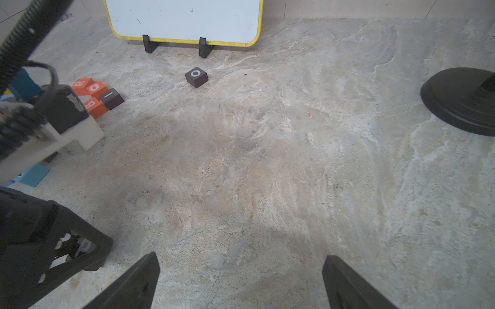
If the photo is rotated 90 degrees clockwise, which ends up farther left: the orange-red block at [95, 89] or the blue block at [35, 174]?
the blue block
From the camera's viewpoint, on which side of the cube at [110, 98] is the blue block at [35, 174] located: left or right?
left
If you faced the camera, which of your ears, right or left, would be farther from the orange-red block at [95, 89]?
left
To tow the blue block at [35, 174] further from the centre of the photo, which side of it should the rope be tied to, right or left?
left
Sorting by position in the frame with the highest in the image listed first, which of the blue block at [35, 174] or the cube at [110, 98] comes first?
the cube
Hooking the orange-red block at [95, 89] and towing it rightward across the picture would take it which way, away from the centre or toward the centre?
toward the centre
